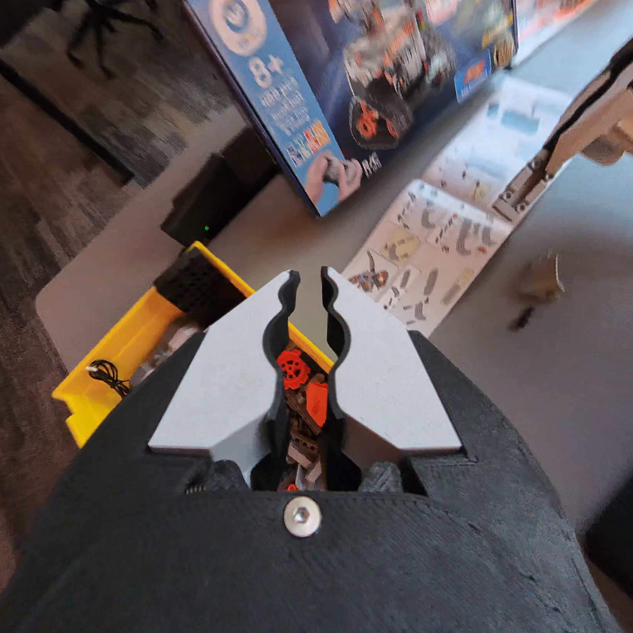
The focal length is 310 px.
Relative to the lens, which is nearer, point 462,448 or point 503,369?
point 462,448

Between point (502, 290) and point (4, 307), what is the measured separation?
2.112 meters

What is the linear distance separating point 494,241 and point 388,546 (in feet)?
1.164

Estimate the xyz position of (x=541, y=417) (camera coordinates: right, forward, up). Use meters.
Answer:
(0.210, 0.300, -0.093)

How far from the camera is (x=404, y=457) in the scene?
0.065m

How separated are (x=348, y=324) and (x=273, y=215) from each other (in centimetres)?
36.7

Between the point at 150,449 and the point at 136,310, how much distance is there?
29.4 cm

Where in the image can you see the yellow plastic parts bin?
[121,355]

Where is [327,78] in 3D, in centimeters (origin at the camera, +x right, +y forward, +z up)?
(1.0, 29.9, 24.0)

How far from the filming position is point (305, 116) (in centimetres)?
31.0

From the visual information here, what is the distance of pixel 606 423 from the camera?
0.288 m

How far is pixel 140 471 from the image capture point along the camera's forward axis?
6.2 centimetres

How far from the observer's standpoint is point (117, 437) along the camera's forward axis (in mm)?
67

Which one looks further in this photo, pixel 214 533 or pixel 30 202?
pixel 30 202

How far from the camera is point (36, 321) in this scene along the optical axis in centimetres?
144.2

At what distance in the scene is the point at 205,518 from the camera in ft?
0.169

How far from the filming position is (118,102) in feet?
5.723

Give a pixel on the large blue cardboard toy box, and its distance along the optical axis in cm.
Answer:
(362, 62), 30.4 cm

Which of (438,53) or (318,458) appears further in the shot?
(438,53)
